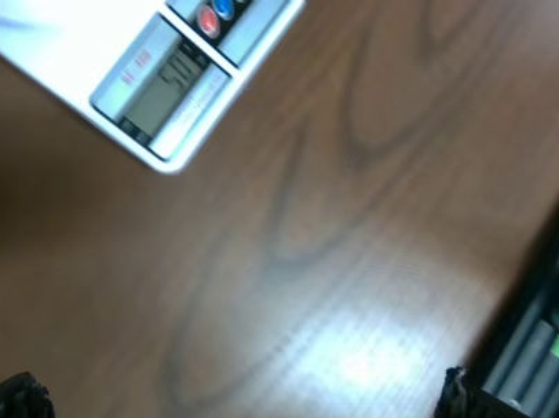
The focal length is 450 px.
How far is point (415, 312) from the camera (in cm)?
31.6
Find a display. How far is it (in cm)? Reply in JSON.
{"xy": [181, 70], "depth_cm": 26.3}
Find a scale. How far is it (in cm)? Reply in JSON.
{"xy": [148, 62], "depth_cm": 25.7}
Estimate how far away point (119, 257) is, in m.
0.274
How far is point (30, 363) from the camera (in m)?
0.264
